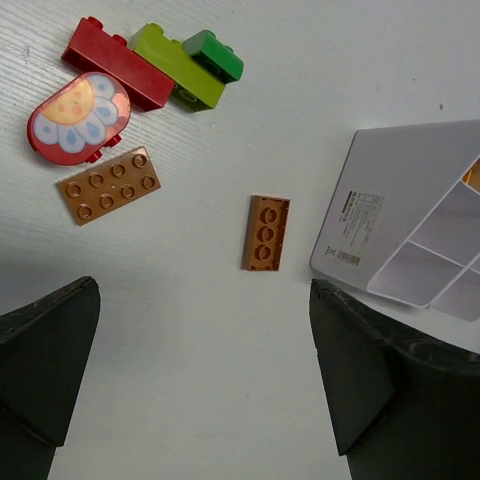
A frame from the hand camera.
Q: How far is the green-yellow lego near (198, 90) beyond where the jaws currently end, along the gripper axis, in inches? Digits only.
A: 6.2
